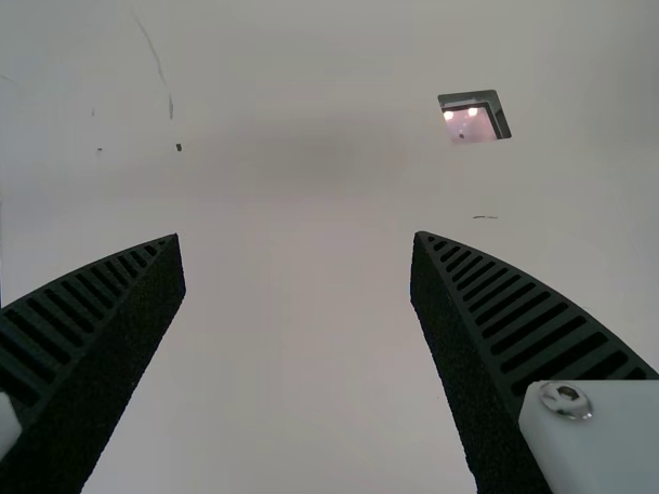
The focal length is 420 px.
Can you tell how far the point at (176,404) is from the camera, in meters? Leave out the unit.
0.280
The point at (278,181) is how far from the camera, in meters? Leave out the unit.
0.334
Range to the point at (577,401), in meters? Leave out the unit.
0.065
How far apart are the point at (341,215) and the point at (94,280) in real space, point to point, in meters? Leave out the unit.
0.246
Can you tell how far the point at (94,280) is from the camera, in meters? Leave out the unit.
0.101
